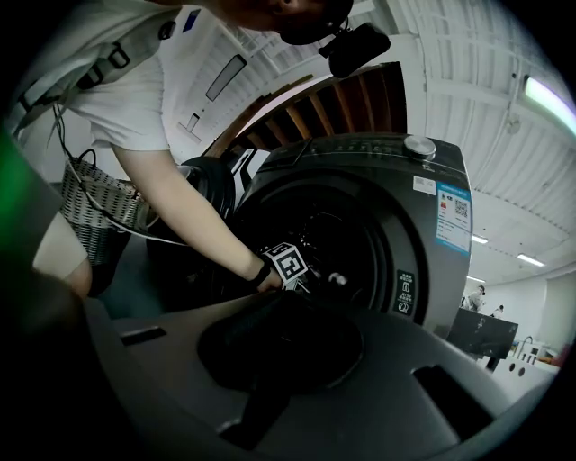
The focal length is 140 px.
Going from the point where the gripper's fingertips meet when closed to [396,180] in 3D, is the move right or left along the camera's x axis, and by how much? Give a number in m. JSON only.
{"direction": "right", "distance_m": 0.192}

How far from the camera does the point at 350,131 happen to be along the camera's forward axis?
1.391 m

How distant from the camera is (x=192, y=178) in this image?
1.237 feet

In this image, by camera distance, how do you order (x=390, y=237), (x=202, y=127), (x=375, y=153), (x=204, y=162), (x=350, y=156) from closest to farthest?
(x=390, y=237) < (x=375, y=153) < (x=350, y=156) < (x=204, y=162) < (x=202, y=127)

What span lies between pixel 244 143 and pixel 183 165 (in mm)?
1365

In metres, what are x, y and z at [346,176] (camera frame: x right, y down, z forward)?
(0.120, -0.099, 0.251)

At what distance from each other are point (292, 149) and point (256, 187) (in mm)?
172

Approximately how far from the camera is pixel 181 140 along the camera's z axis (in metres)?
3.607

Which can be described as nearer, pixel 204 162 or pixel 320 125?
pixel 204 162

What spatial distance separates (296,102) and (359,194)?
61.08 inches

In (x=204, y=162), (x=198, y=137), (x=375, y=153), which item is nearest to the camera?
(x=375, y=153)

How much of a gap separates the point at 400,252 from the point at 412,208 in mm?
69

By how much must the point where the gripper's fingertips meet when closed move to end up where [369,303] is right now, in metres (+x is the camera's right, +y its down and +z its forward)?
(0.120, 0.055, 0.047)

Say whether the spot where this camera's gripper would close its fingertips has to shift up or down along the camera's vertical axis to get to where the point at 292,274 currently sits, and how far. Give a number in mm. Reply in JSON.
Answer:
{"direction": "down", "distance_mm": 54}

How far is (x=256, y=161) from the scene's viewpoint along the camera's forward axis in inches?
31.08

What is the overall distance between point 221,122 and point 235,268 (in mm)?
4072

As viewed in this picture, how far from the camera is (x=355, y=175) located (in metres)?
0.239

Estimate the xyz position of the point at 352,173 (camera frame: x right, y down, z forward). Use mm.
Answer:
(129, -104, 244)

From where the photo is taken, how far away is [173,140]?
11.374ft

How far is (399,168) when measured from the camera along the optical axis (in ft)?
0.623

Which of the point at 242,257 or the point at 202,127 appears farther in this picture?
the point at 202,127

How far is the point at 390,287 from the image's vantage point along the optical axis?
0.479ft

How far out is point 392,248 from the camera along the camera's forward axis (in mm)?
162

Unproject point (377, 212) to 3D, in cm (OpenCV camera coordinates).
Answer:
(14.5, -2.2, 19.4)

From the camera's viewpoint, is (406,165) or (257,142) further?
(257,142)

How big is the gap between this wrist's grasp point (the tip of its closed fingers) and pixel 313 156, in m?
0.329

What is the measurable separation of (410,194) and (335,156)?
7.26 inches
